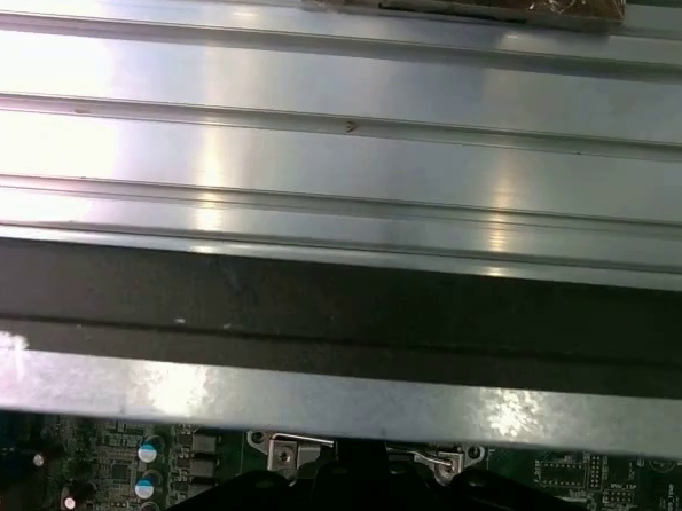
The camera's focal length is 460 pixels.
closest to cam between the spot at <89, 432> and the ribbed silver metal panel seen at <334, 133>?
That's the spot at <89, 432>.

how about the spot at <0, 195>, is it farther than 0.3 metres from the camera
no

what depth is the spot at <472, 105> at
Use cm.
Roughly 22.9 centimetres.

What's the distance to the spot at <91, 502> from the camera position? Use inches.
7.4 inches, roughly.

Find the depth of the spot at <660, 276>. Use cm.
I'd estimate 23.6 centimetres.

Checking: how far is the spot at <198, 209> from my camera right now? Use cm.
22.8 centimetres from the camera.

